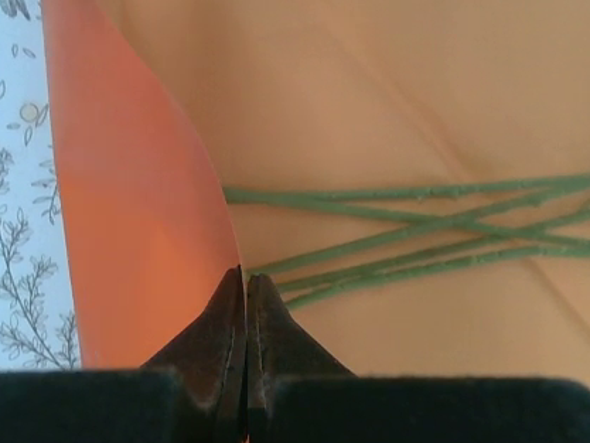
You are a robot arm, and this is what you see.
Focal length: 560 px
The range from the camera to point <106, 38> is 22.7 cm.
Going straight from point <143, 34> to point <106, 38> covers 1.6 cm.
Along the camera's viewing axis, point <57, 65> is 22.3 cm out.
